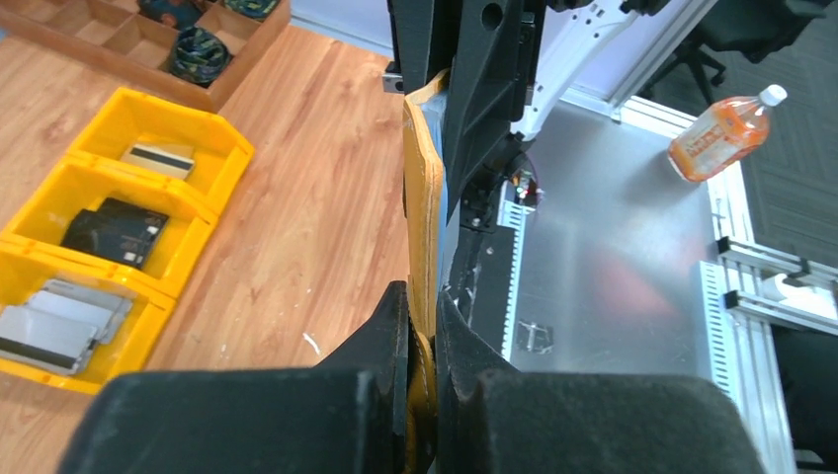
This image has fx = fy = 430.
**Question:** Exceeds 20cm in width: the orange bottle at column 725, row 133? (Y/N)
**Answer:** N.

